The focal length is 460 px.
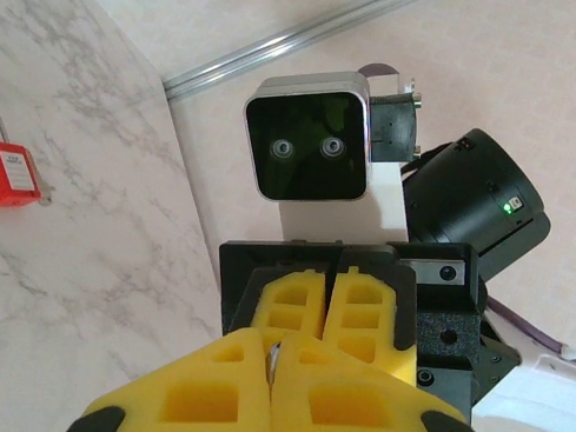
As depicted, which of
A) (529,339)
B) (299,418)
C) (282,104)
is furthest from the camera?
(529,339)

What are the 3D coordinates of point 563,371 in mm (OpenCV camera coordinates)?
(186, 105, 317)

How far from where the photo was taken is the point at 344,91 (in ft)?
0.494

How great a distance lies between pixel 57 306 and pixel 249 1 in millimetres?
649

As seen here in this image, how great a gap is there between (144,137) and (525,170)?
0.637m

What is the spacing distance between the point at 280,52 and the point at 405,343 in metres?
0.879

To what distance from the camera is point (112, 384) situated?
397 millimetres

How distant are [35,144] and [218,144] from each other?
523mm

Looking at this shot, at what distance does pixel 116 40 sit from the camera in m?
0.728

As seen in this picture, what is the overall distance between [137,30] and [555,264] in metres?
0.807

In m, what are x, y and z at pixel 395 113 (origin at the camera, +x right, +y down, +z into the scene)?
(0.037, -0.036, 0.162)

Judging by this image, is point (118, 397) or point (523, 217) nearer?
point (118, 397)

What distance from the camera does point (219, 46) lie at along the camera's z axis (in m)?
0.900

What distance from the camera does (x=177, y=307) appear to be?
0.595 m

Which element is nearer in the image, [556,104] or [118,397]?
[118,397]

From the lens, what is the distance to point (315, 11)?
0.889m

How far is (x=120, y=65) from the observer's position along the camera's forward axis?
712 mm

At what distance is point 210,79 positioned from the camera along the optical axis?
942 mm

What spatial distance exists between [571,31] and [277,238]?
2.117 ft

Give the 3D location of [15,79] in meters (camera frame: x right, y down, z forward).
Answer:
(-0.254, -0.128, 0.417)

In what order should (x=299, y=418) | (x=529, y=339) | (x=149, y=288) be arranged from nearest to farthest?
(x=299, y=418), (x=529, y=339), (x=149, y=288)

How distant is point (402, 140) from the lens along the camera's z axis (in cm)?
16.6

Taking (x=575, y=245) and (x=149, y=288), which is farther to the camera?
(x=575, y=245)
